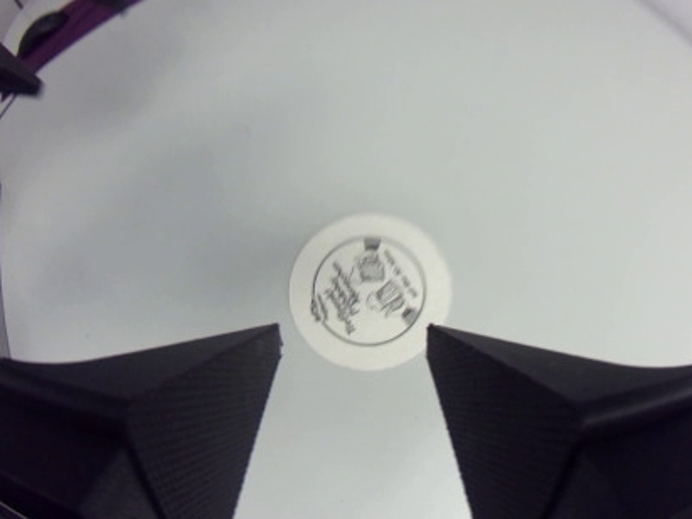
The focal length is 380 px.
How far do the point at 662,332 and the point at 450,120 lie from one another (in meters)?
0.230

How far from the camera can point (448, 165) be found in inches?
10.35

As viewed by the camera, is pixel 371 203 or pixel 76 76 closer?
pixel 371 203

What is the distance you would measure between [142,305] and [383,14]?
35.1 cm

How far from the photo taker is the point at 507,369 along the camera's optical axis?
74 mm

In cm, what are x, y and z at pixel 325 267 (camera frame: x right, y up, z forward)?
(-1.3, -0.5, 24.8)

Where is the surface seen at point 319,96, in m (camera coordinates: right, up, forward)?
(-0.023, 0.135, 0.300)

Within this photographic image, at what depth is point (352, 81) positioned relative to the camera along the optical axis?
30.2 centimetres

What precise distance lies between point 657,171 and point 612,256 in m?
0.107

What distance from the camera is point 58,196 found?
1.006ft

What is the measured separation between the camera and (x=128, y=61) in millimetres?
367

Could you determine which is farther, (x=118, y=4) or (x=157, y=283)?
(x=157, y=283)

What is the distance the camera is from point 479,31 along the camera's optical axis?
31.3 cm

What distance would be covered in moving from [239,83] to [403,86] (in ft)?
0.492

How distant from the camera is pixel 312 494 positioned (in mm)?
200

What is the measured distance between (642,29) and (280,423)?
0.565 m

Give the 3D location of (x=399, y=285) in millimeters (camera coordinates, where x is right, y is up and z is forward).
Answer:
(33, -16, 238)

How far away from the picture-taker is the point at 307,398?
22.1 centimetres

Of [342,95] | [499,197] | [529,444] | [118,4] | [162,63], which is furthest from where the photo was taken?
[162,63]

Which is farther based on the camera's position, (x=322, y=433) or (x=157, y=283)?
(x=157, y=283)

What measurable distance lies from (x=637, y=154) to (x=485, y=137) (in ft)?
0.468

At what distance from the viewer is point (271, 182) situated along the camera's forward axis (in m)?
0.275

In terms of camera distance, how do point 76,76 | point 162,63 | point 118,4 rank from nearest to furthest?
point 118,4
point 162,63
point 76,76
